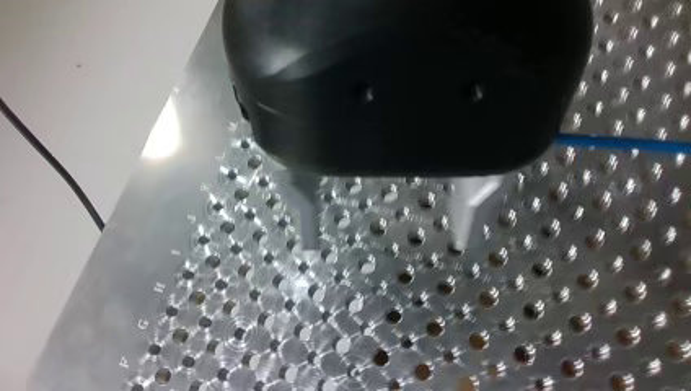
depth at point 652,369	21 cm
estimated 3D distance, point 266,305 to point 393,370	7 cm
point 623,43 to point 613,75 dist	2 cm
